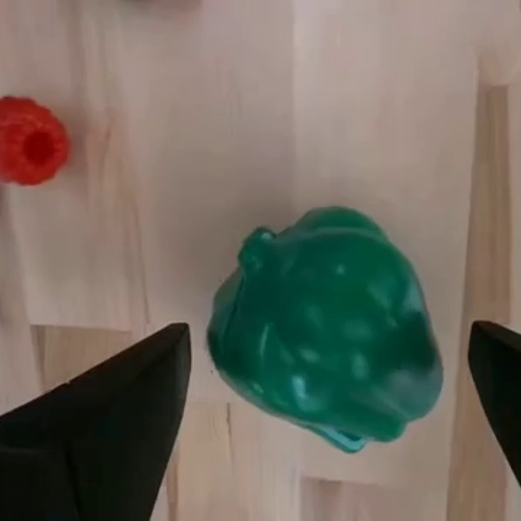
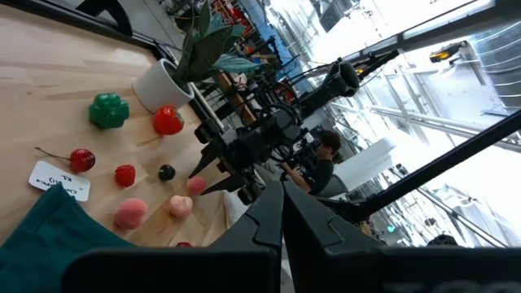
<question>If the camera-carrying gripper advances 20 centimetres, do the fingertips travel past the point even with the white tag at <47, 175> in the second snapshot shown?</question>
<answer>yes</answer>
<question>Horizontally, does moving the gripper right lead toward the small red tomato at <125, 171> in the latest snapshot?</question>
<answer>no</answer>
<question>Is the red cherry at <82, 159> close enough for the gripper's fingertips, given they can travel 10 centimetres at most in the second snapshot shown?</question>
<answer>no</answer>
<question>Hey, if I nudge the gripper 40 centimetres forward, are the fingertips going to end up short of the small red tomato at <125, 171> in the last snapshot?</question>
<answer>no</answer>
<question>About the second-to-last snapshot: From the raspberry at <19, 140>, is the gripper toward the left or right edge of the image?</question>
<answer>right</answer>
